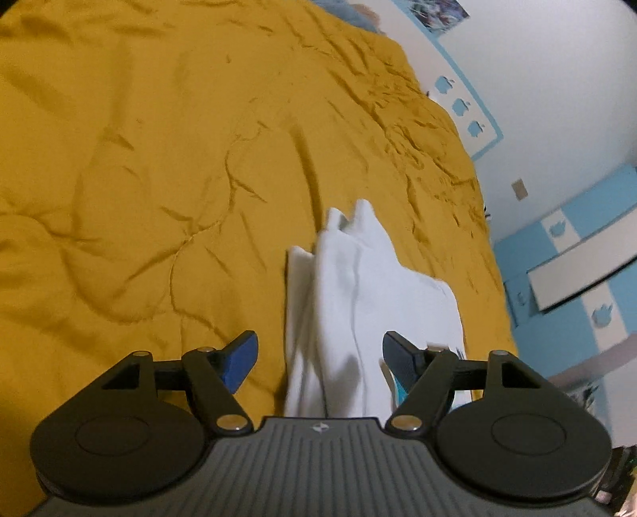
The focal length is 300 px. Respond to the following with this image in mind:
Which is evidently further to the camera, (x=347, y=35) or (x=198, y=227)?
(x=347, y=35)

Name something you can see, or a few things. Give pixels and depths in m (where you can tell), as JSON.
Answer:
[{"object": "shirt", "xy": [366, 286]}, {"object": "wrinkled yellow bedspread", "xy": [138, 179], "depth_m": 0.147}]

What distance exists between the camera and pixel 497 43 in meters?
1.110

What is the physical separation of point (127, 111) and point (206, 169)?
0.254 feet

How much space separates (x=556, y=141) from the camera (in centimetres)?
142.5

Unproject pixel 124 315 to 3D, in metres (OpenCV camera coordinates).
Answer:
(-0.091, 0.022, 0.115)

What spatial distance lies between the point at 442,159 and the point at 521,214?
4.342 ft

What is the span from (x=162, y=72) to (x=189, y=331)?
0.749 ft

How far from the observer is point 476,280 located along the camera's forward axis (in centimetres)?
66.5

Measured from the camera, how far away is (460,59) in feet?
4.102

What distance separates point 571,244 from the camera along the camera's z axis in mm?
1522

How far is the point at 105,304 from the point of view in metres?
0.108

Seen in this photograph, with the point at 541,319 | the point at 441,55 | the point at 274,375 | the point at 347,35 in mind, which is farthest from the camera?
the point at 541,319

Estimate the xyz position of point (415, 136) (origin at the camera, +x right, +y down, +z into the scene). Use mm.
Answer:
(357, -494, 988)

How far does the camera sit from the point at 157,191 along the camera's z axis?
0.155 meters

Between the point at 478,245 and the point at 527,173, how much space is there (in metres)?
1.308

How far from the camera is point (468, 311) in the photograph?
49.6 cm

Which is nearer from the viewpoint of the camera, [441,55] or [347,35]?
[347,35]
